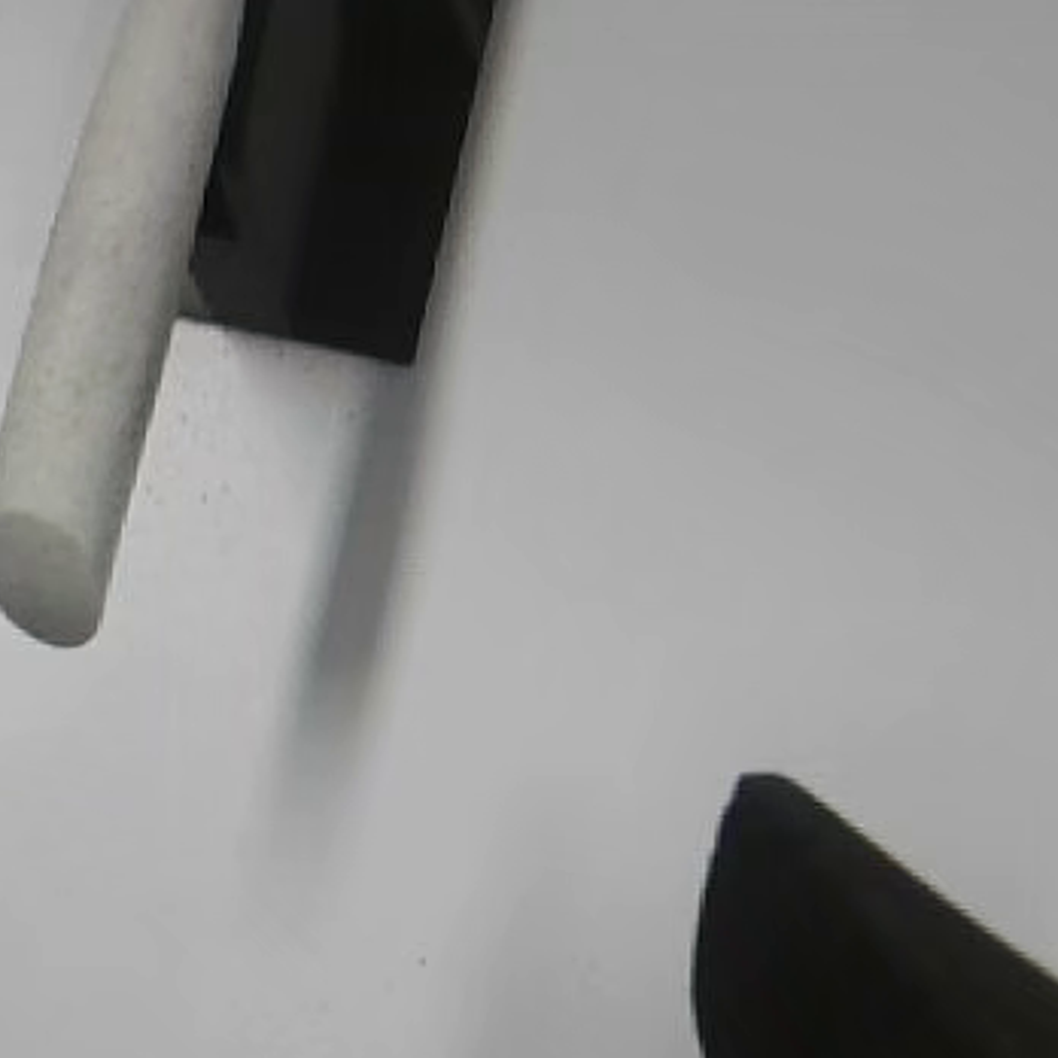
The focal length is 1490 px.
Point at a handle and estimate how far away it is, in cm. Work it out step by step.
Location: (123, 232)
Edge pixels: (45, 257), (181, 290)
Span in the image = √((181 - 45)² + (290 - 257)²) = 140 px
Physical span ≈ 2.0 cm
Distance from the camera = focal length · physical span / span in the image = 1490 · 2.0 / 140 = 21.3 cm
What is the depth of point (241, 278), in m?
0.319
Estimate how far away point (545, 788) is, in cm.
35.0
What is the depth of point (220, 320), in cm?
35.6
